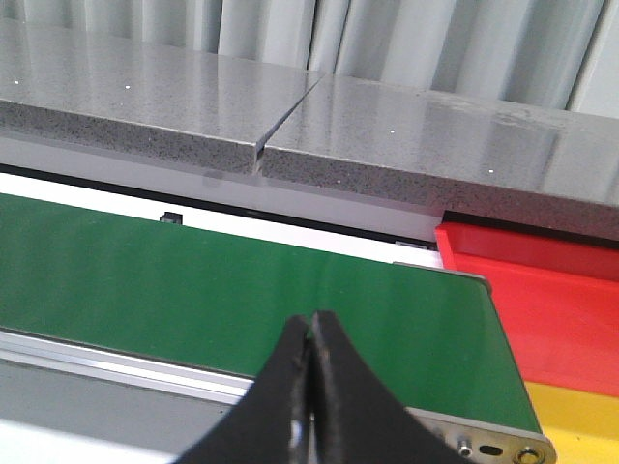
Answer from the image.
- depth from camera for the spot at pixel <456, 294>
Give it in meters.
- about 0.357m
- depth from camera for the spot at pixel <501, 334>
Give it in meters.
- about 0.321m
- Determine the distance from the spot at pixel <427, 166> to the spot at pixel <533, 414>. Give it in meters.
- about 0.326m
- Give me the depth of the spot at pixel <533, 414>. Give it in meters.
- about 0.261m
